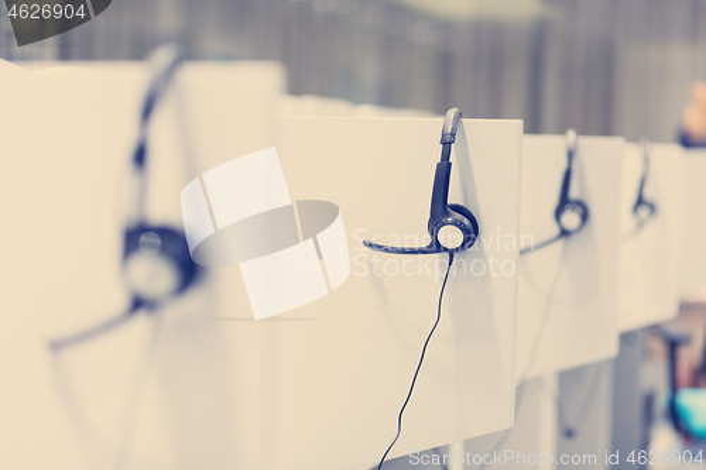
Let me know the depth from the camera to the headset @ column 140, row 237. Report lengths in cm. It's roughly 59.9 cm from the lens.
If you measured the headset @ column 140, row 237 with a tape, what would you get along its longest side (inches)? Maybe 7.9 in.
